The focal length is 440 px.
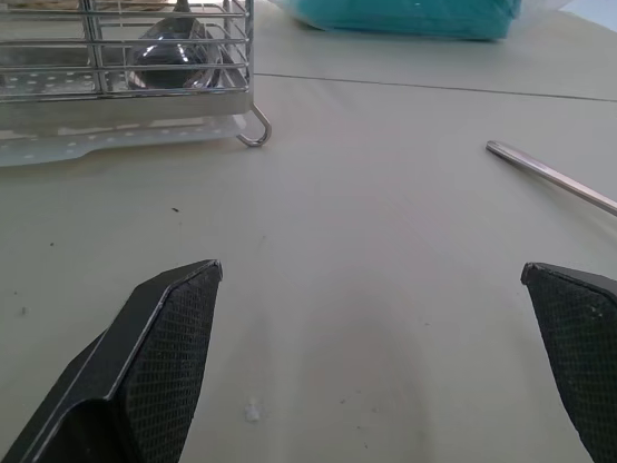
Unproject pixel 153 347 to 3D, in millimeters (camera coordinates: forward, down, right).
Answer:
(66, 18, -24)

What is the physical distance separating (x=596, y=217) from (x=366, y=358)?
5.52 inches

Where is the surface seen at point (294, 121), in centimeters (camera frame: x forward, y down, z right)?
(24.7, -6.1, -0.8)

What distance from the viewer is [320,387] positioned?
116 millimetres

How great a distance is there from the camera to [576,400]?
0.261ft

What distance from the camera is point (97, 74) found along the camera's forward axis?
0.182 meters

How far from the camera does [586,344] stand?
78 millimetres

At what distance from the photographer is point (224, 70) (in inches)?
7.98

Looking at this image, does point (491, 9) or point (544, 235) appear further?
point (491, 9)

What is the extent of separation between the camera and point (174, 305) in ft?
0.248

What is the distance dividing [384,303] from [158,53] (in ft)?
0.479

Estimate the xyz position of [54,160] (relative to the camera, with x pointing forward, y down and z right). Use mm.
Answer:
(183, -30, -107)

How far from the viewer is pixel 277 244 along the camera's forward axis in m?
0.163

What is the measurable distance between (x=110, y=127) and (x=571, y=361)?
0.191 meters

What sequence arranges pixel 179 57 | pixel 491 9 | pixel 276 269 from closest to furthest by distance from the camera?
pixel 276 269 → pixel 179 57 → pixel 491 9

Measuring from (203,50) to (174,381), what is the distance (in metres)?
0.169

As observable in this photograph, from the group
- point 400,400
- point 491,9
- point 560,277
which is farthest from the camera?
point 491,9

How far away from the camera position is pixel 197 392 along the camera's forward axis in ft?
0.270

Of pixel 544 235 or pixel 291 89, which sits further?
pixel 291 89

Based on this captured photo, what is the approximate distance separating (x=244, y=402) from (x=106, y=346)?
0.055 m

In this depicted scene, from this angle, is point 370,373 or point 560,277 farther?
point 370,373

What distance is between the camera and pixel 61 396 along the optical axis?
5.6 centimetres
